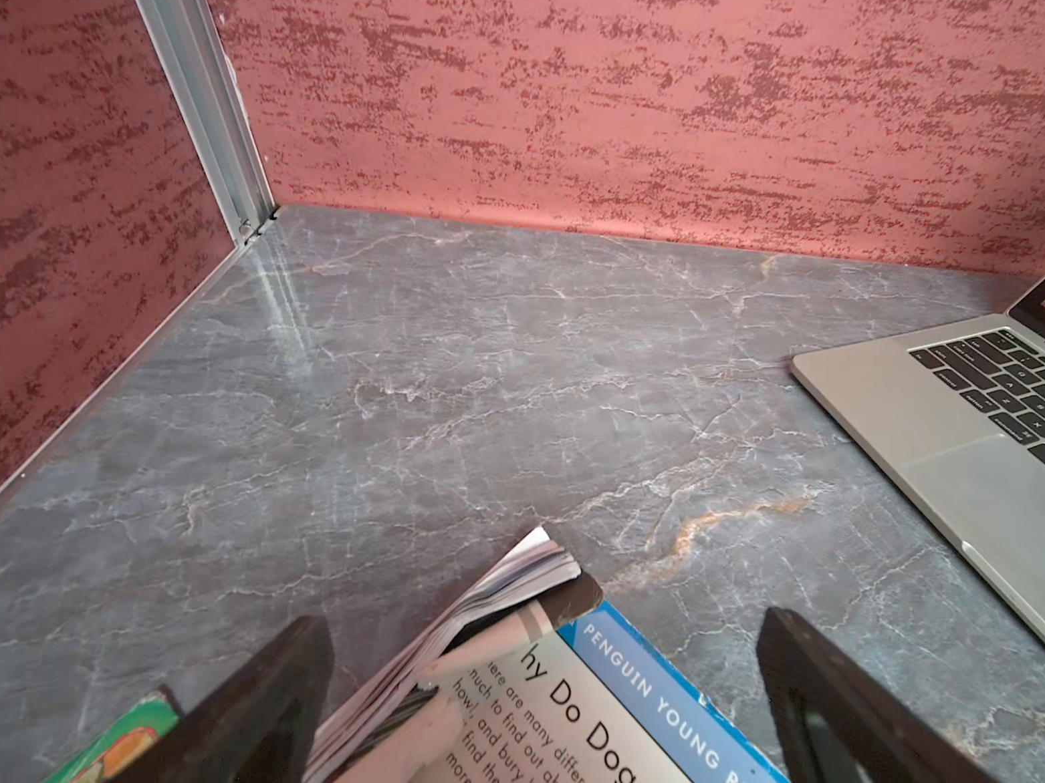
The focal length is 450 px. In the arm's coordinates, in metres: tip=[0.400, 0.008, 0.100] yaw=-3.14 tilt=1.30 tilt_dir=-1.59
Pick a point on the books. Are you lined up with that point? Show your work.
Books: at (602, 717)
Going straight down, the gripper lands at: (524, 731)
Gap right in the image ≈ 0.026 m
Gap up in the image ≈ 0.004 m
Image right, in the arm's axes = (cos(yaw), sin(yaw)) = (cos(-3.14), sin(-3.14)) = (-1.000, -0.002)
Image up, in the arm's axes = (-sin(yaw), cos(yaw)) = (0.002, -1.000)
Move = gap right * image right + gap up * image up = 0.026 * (-1.000, -0.002) + 0.004 * (0.002, -1.000) = (-0.026, -0.004) m
Target = tip + move = (0.400, 0.008) + (-0.026, -0.004) = (0.374, 0.004) m
Distance to move = sqrt((-0.026)^2 + (-0.004)^2) = 0.026 m
Lined up (within 0.02 m)? 0.026 >= 0.02, so no
